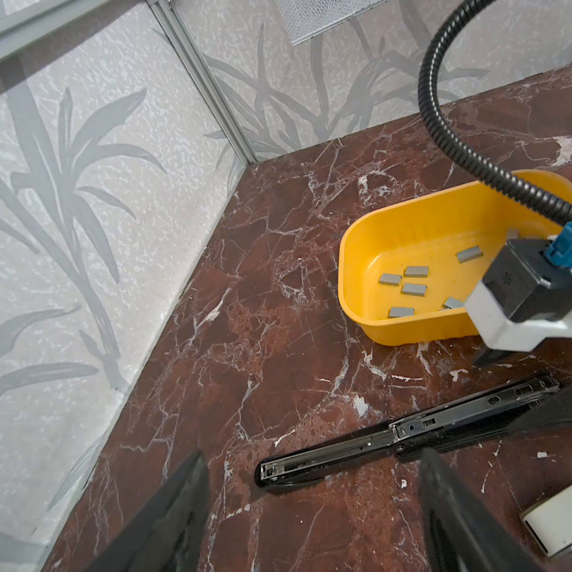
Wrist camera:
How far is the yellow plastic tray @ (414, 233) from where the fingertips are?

approx. 37.2 cm

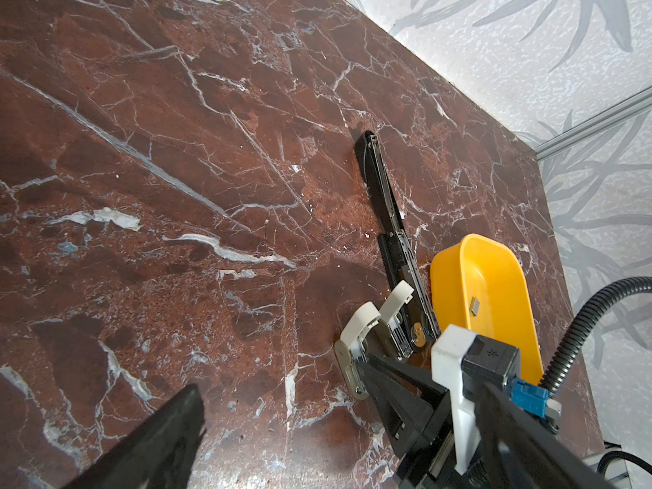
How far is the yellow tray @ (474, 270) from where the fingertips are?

approx. 45.0 cm

